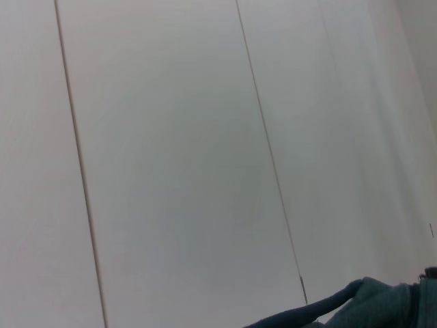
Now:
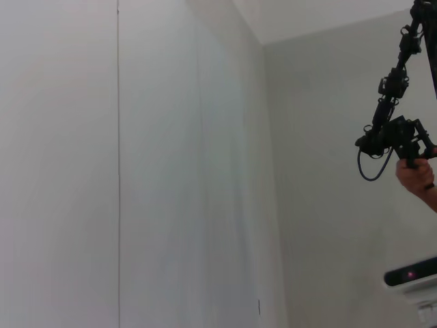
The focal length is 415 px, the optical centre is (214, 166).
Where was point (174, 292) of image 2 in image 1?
[342, 225]
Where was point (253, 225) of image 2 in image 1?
[411, 147]
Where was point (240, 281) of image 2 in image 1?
[407, 206]
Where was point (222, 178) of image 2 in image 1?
[366, 103]
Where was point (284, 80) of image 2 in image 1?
out of view
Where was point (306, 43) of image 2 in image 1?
out of view
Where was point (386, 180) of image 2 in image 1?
out of view
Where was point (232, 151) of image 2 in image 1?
[371, 72]
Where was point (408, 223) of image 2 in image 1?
out of view
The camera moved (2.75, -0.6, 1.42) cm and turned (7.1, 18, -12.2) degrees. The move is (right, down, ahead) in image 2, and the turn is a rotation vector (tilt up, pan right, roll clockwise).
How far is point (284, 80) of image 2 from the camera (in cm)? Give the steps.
In image 1: out of view, so can't triangulate
Depth by eye: about 173.0 cm
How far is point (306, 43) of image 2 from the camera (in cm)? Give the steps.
In image 1: out of view, so can't triangulate
Depth by eye: about 173.0 cm
